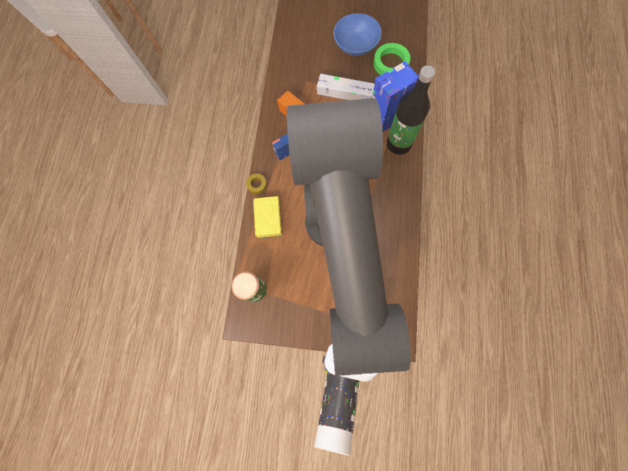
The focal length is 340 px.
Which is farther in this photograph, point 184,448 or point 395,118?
point 184,448

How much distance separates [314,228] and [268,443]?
111.2cm

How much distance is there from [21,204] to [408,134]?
2.043 meters

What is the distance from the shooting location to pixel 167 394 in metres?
1.563

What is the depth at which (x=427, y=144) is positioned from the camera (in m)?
1.815

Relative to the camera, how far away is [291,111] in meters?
0.414

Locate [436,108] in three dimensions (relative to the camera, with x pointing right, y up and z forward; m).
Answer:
(0.669, 0.694, 1.864)

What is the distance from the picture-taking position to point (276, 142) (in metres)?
0.956

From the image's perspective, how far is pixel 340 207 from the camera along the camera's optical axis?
0.438 meters

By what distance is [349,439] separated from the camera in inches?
27.61

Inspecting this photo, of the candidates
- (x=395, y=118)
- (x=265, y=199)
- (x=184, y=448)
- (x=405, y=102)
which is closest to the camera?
(x=405, y=102)

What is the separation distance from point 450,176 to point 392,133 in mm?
966

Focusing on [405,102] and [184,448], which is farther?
[184,448]

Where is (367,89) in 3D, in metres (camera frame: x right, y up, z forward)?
(0.161, 0.439, 1.021)

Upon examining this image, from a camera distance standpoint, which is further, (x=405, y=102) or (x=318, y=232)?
(x=318, y=232)

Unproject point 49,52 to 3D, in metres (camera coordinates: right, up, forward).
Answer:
(-1.605, 1.106, 2.062)

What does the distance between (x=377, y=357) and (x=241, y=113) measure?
172.8 cm

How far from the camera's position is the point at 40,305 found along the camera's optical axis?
5.536 ft

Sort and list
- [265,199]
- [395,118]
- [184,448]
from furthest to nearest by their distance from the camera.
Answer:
1. [184,448]
2. [265,199]
3. [395,118]

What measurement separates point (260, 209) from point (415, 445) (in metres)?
1.259

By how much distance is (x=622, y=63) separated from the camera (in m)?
1.884

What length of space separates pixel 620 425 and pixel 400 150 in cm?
157.7

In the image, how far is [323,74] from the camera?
104.0 centimetres
